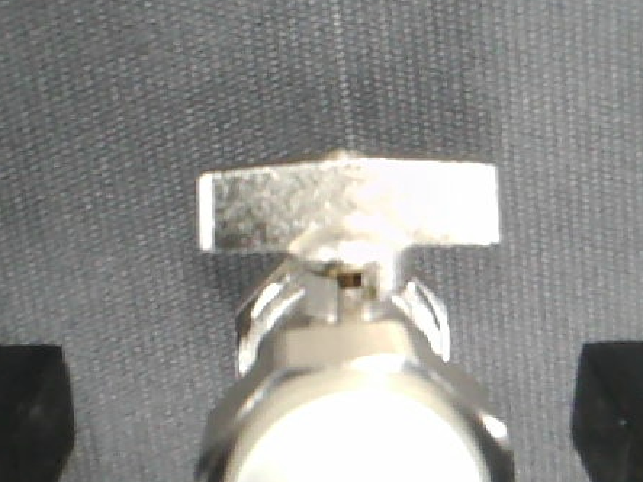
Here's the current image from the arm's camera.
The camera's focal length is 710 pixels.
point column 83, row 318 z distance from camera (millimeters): 164
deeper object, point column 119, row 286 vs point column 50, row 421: point column 119, row 286
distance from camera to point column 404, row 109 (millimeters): 150
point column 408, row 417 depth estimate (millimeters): 85
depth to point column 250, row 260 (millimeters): 160
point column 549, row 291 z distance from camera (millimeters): 163
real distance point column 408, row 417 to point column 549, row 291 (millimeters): 89
